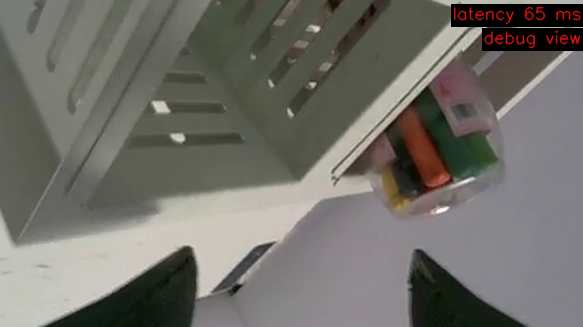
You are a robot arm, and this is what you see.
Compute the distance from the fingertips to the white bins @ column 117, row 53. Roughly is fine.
About 7cm from the white bins @ column 117, row 53.
